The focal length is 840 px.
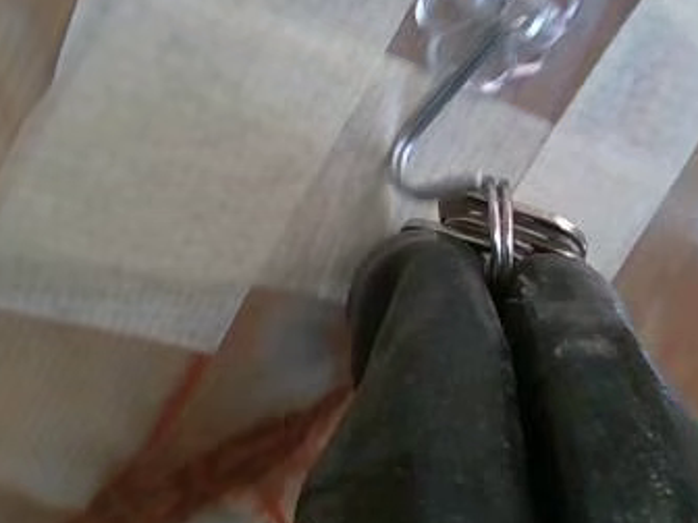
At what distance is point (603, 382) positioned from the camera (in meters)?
0.066

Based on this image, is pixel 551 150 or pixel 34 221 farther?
pixel 551 150

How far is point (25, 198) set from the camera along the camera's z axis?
0.285 feet

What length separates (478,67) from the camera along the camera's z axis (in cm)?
10.6

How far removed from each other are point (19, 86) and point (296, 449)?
0.071 metres

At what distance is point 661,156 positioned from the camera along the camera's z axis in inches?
5.46

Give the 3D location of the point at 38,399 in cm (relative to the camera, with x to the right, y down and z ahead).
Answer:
(-3.6, 1.6, 10.0)

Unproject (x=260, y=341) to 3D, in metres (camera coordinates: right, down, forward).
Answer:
(-0.012, 0.011, 0.113)

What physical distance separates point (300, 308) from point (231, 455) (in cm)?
2.6

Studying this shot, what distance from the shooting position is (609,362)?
6.9cm

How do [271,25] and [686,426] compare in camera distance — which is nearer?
[686,426]

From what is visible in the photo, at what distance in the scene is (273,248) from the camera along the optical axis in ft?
0.345

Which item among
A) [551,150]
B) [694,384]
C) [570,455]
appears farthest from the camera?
[694,384]

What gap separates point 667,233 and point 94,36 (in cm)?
11.3

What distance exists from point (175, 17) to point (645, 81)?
2.95 inches

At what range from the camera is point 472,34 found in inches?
4.05

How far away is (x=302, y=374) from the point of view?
0.396ft
